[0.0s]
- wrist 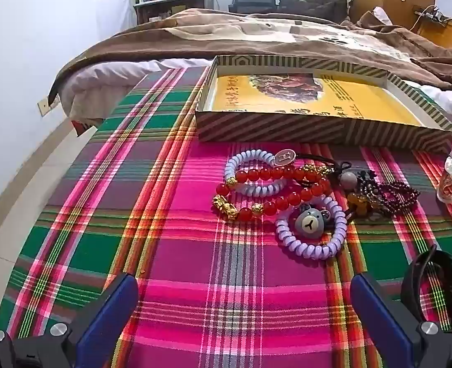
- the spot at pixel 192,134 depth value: 27cm.
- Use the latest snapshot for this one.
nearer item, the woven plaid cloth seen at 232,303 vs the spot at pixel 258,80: The woven plaid cloth seen at 232,303.
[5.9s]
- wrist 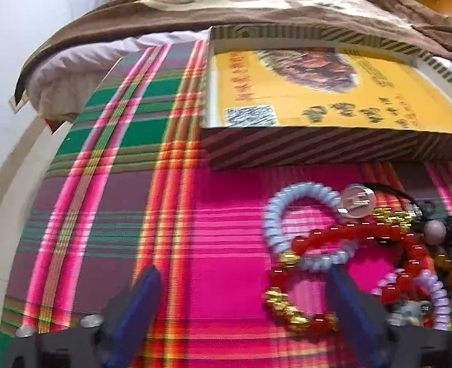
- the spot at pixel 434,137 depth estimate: 14cm.
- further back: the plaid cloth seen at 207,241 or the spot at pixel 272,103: The spot at pixel 272,103.
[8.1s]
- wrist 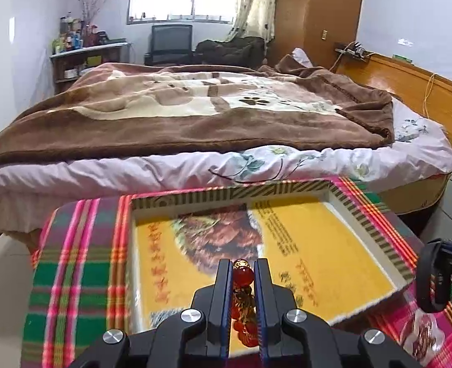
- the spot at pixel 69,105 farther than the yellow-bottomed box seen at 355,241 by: 45cm.
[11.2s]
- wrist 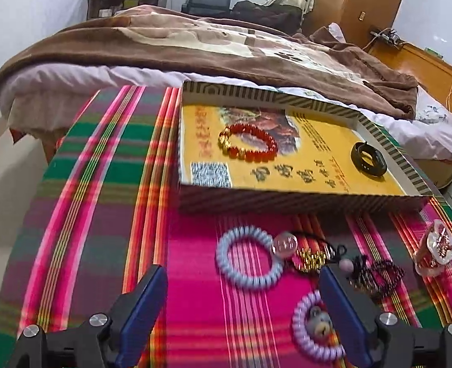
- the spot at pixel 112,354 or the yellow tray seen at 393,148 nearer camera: The spot at pixel 112,354.
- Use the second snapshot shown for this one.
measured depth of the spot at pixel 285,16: 61cm.
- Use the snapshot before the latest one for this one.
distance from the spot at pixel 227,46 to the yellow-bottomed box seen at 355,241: 241cm.
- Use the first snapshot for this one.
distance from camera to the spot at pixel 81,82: 63cm.
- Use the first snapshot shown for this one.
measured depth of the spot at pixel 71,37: 126cm.
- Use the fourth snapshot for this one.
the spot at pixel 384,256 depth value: 22cm.
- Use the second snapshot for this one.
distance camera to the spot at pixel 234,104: 21cm.
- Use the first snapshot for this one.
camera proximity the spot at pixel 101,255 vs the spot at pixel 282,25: The spot at pixel 101,255.
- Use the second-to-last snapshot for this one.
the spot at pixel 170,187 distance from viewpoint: 58cm.
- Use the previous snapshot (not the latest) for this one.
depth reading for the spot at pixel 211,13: 234cm.
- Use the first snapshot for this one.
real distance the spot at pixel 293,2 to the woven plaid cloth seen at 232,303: 264cm.
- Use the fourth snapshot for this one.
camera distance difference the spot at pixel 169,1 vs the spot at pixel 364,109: 140cm.
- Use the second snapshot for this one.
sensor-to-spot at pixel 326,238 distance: 12cm.
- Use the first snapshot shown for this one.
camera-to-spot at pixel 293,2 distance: 194cm.
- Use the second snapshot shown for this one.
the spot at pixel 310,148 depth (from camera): 15cm.
